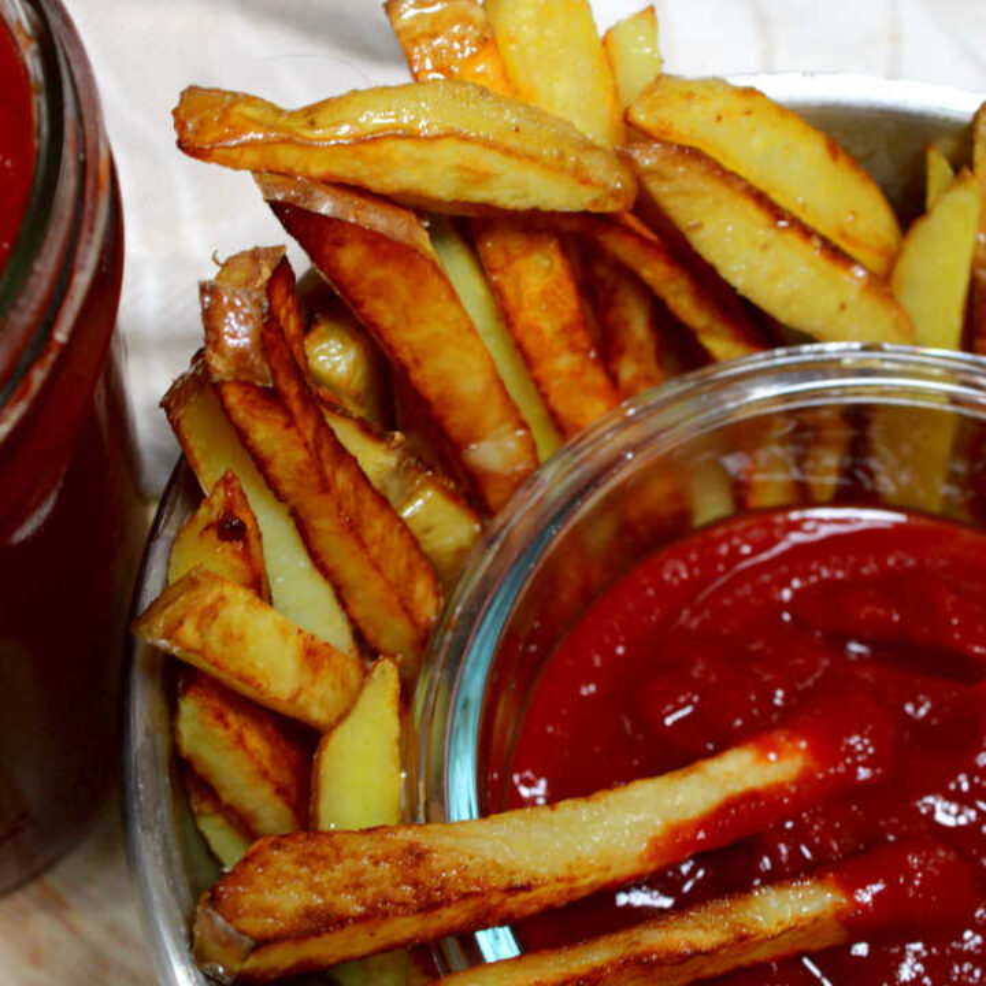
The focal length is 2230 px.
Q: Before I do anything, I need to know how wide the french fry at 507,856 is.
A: 0.012 m
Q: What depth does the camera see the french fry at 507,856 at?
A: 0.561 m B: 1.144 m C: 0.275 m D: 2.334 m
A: C: 0.275 m
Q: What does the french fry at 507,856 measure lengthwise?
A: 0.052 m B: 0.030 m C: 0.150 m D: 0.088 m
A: D: 0.088 m
